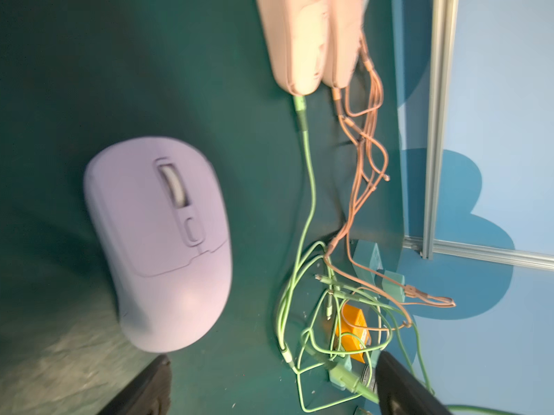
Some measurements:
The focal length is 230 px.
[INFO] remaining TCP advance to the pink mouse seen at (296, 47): 0.130m
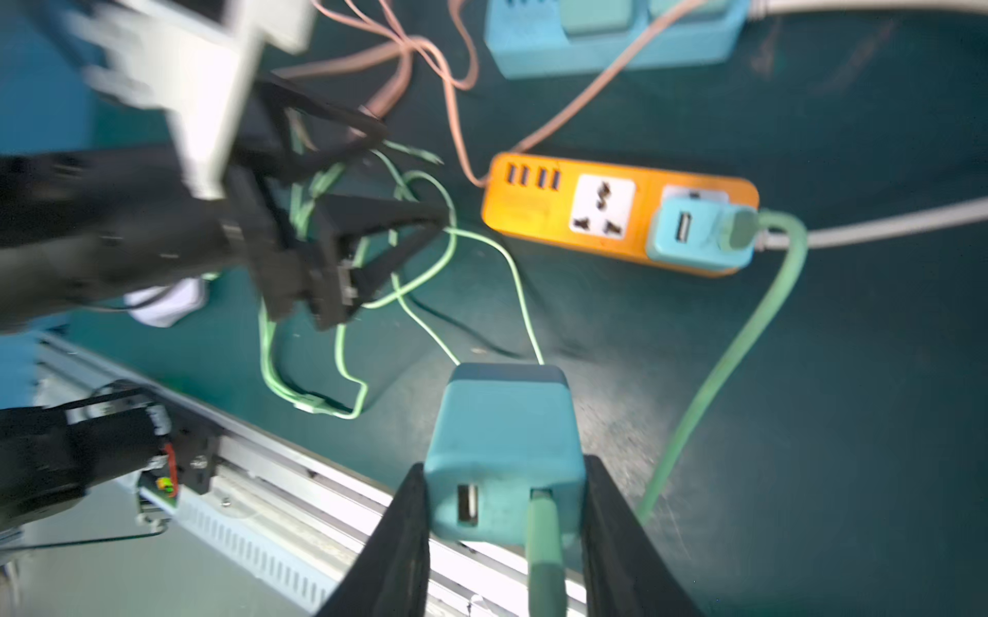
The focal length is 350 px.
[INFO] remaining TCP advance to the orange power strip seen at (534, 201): 0.169m
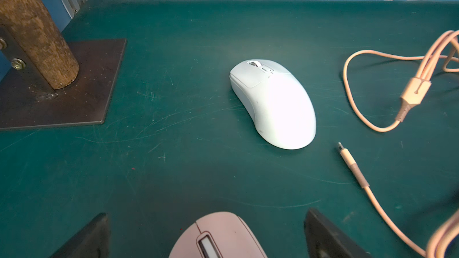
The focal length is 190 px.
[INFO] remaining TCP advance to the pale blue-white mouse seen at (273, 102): 0.105m
